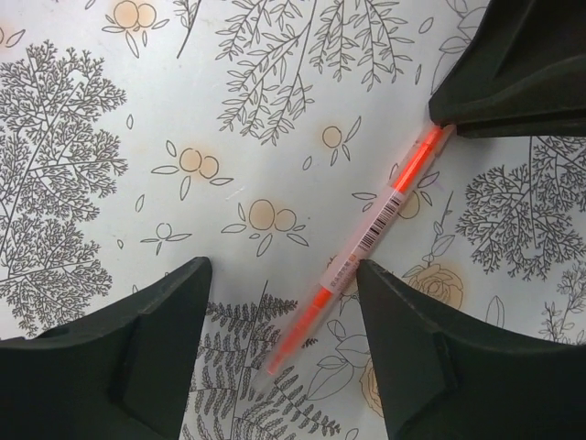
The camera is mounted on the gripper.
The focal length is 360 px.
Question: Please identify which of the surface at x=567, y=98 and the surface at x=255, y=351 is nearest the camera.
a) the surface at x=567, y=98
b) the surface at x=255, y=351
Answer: a)

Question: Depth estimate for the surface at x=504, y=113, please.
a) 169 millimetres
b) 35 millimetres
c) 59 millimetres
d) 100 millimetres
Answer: d)

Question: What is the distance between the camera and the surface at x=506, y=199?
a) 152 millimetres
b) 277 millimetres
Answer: a)

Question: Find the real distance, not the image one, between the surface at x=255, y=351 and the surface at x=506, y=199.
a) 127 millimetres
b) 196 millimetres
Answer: a)

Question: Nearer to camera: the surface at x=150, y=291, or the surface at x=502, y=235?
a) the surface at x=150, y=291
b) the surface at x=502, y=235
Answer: a)

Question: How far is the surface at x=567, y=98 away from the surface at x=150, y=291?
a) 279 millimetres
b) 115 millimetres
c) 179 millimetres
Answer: b)

